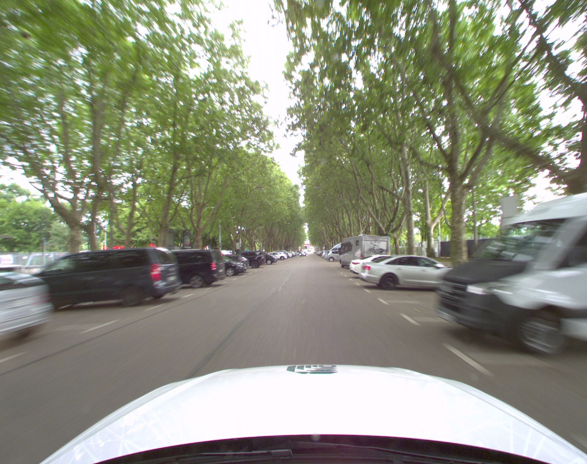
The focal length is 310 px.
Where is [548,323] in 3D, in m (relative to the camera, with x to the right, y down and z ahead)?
(3.84, 1.35, 4.35)

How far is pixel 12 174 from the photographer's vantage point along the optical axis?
2108cm

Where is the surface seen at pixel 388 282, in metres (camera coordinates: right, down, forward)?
(3.84, 2.02, 12.06)

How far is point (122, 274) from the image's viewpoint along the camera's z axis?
10.0 meters

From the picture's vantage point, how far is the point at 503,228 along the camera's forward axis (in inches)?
245

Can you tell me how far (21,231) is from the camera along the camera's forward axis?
62.0 m

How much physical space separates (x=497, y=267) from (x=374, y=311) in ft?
10.9

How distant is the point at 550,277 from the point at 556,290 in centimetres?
23

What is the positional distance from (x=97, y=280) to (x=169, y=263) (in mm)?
2161

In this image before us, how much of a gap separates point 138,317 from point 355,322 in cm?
560

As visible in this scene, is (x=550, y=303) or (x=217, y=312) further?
(x=217, y=312)

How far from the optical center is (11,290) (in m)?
5.78

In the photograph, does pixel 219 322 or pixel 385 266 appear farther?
pixel 385 266

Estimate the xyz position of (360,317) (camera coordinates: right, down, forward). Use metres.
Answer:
(1.56, 1.95, 6.92)

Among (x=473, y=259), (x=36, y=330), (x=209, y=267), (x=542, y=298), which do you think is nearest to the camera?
(x=542, y=298)

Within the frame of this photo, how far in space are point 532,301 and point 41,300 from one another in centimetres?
895

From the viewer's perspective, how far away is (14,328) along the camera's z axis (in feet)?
18.5

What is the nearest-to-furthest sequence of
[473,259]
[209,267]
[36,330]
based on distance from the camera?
1. [473,259]
2. [36,330]
3. [209,267]

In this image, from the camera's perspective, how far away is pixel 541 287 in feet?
14.2

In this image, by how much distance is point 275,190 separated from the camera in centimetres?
4291

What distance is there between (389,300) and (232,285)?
877 cm

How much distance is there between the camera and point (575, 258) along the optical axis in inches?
201
